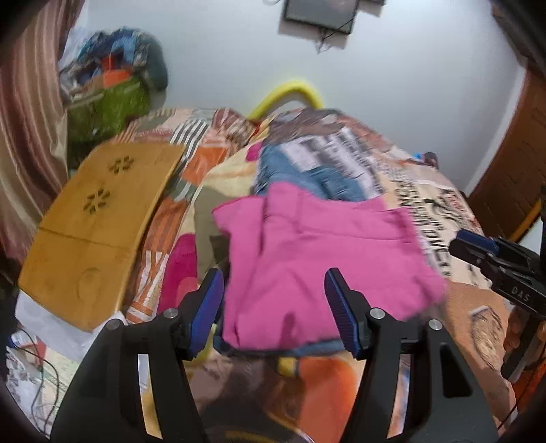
Q1. Locate the pink pants and estimate the distance from the camera (millimeters). If it isn't there, say "missing".
A1. (317, 258), 195 mm

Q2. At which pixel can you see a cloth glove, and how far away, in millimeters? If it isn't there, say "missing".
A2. missing

